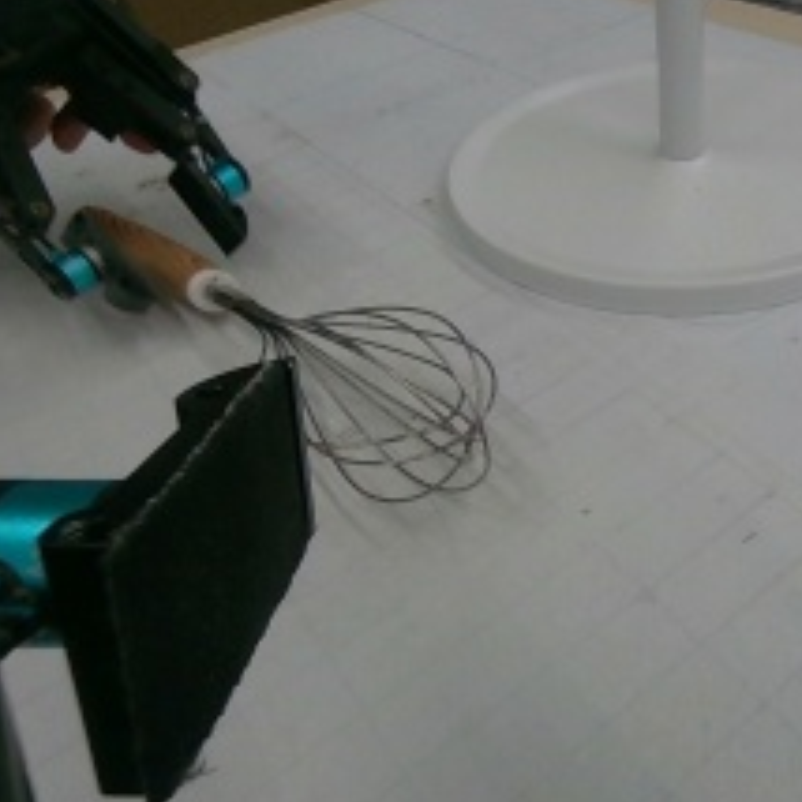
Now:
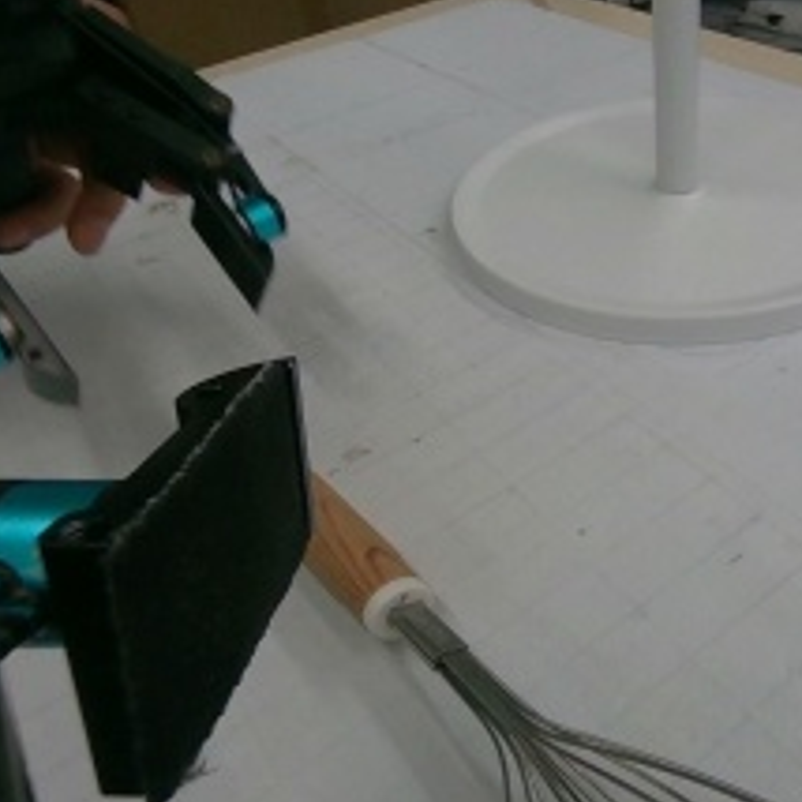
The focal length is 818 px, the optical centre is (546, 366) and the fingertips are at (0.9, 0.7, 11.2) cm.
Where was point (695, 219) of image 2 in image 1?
[701, 185]
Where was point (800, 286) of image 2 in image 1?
out of view
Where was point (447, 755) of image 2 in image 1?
[448, 746]
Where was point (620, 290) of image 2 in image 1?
[623, 260]
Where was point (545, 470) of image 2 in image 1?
[548, 446]
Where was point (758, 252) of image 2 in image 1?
[768, 219]
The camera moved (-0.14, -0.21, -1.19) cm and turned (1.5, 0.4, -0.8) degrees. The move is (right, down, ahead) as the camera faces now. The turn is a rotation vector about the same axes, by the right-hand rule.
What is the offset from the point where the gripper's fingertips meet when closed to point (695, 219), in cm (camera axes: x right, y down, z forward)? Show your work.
Same point in image 1: (701, 185)
Lens distortion: small
With the camera's turn undone = (701, 185) rotated by (-1.5, -0.4, 0.8) degrees = (697, 210)
Disparity in y = 210 - 219 = -9 px, too small to triangulate
Estimated depth ~ 35.0 cm
Right of the camera = (x - centre x) * depth / focal length = (695 - 546) * 35.0 / 818 = 6.4 cm
Down from the camera = (y - centre y) * depth / focal length = (219 - 366) * 35.0 / 818 = -6.3 cm
Offset = (right, down, depth) - fingertips = (6.4, -6.3, 35.0) - (0.9, 0.7, 11.2) = (5.5, -7.0, 23.8) cm
Between the fingers? no
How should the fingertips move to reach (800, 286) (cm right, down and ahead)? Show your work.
Same point in image 1: out of view, so can't triangulate
Estimated depth ~ 30.3 cm
Right of the camera = (x - centre x) * depth / focal length = (800 - 546) * 30.3 / 818 = 9.4 cm
Down from the camera = (y - centre y) * depth / focal length = (286 - 366) * 30.3 / 818 = -3.0 cm
Offset = (right, down, depth) - fingertips = (9.4, -3.0, 30.3) - (0.9, 0.7, 11.2) = (8.5, -3.7, 19.1) cm
Between the fingers? no
